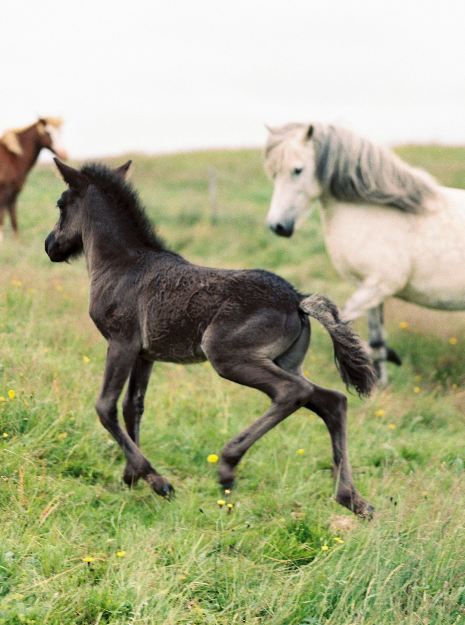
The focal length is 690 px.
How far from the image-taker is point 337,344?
4025 mm

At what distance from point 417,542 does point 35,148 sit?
912cm

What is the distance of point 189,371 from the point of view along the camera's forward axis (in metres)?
6.86

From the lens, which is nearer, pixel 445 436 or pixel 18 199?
pixel 445 436

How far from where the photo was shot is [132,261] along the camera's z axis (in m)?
4.35

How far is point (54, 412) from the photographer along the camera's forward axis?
470 cm

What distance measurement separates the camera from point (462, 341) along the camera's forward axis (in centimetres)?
827

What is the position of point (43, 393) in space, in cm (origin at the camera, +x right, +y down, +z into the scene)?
(-133, 57, 496)

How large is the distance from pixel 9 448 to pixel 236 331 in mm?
1570

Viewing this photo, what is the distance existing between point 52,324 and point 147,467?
264 centimetres

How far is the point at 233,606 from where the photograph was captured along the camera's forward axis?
3.30 m

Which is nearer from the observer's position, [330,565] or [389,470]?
[330,565]

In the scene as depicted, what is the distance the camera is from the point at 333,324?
156 inches

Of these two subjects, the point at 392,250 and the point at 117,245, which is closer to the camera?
the point at 117,245

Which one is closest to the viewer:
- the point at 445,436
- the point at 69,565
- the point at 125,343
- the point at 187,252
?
the point at 69,565

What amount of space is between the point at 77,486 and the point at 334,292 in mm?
7115

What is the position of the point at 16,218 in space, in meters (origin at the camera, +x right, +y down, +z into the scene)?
(-3.48, -1.52, 11.13)

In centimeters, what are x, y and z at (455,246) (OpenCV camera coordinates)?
(225, -67, 682)

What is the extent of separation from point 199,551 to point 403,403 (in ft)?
10.8

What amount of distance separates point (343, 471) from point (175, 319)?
1.36m

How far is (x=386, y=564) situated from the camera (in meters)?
3.33

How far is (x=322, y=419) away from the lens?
4.67 metres

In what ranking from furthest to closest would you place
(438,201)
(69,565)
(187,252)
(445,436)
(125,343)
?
1. (187,252)
2. (438,201)
3. (445,436)
4. (125,343)
5. (69,565)
